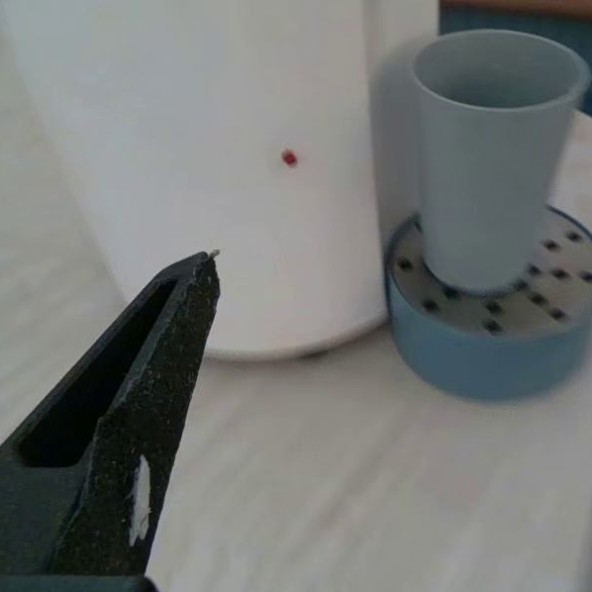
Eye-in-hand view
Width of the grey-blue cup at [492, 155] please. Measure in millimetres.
67

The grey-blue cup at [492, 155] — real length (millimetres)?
126

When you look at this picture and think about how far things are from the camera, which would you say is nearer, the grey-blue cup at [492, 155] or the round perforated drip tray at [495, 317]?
grey-blue cup

